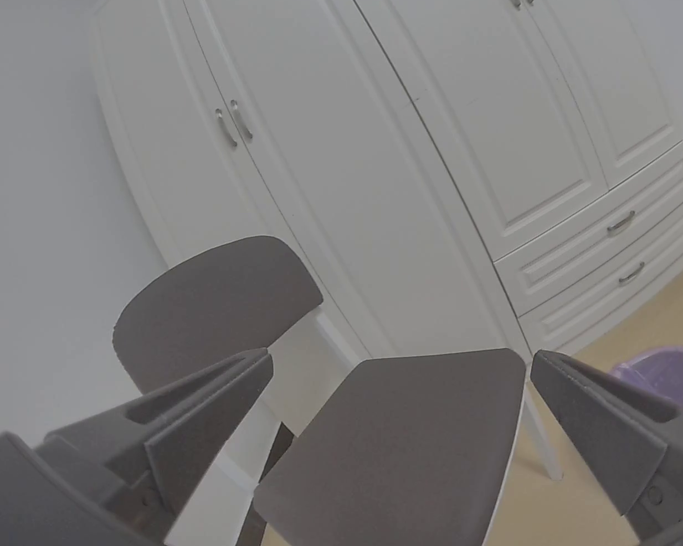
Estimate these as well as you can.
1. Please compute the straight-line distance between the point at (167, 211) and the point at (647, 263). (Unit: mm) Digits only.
1429
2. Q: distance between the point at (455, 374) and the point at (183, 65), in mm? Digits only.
939
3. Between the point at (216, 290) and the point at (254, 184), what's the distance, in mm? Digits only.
296
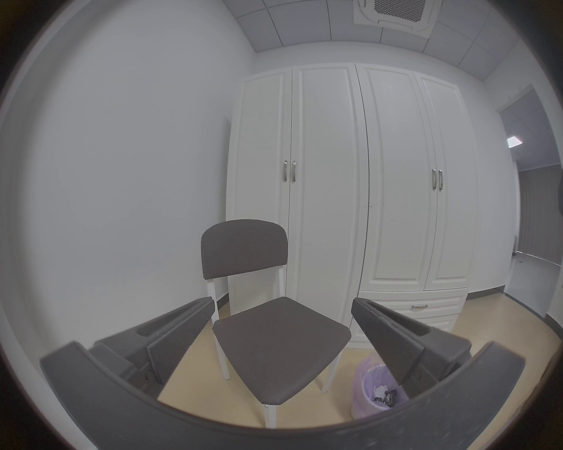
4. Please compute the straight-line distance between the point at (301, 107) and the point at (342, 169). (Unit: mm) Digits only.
421
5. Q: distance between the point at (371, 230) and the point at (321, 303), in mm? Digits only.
479
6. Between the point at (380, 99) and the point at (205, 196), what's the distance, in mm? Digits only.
1235
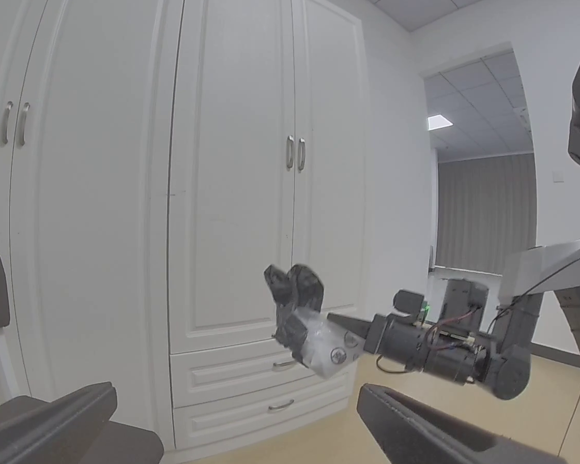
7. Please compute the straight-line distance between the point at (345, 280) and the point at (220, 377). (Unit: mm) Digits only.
573
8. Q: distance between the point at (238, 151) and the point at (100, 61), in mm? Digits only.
454
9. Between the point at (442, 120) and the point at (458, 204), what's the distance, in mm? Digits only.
2298
